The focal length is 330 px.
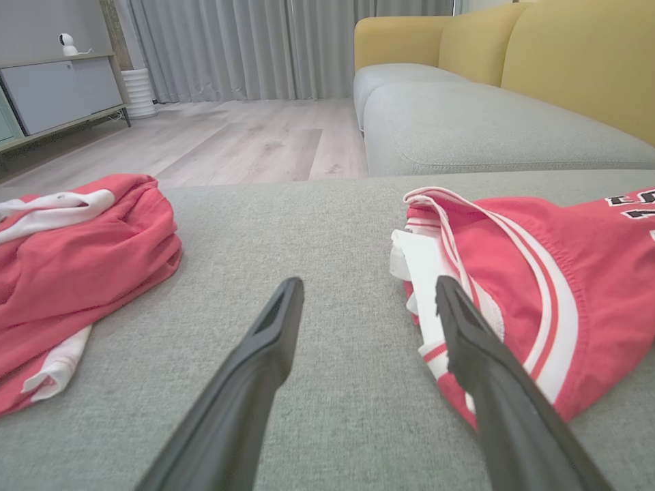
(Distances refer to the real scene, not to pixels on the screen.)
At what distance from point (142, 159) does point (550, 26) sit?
194.1 cm

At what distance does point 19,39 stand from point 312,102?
2.060 m

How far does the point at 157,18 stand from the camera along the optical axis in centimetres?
328.0

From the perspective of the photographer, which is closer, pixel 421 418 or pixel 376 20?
pixel 421 418

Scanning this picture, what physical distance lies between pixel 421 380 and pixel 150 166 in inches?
75.51

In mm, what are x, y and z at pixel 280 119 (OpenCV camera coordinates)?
(-348, -962, 2657)

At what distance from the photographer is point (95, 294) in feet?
0.717

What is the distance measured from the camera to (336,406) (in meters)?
0.158

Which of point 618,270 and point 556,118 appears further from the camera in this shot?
point 556,118

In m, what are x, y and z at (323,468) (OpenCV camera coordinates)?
(-0.002, 0.095, 0.138)

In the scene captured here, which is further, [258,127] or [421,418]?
[258,127]

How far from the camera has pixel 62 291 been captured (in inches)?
8.21

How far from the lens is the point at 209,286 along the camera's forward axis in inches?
9.53

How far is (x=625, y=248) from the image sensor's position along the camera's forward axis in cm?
16.9

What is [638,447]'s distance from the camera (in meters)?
0.123

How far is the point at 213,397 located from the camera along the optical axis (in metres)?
0.064

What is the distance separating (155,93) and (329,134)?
2385 mm

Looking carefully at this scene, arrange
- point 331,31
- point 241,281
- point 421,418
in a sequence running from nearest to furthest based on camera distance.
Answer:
1. point 421,418
2. point 241,281
3. point 331,31

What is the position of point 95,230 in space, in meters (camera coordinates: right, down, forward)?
(-0.144, -0.009, 0.224)

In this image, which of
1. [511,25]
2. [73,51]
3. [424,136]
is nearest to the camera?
[424,136]

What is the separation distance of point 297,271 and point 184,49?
390.1cm

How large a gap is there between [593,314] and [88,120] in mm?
2792

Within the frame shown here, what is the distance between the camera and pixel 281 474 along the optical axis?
0.138 metres
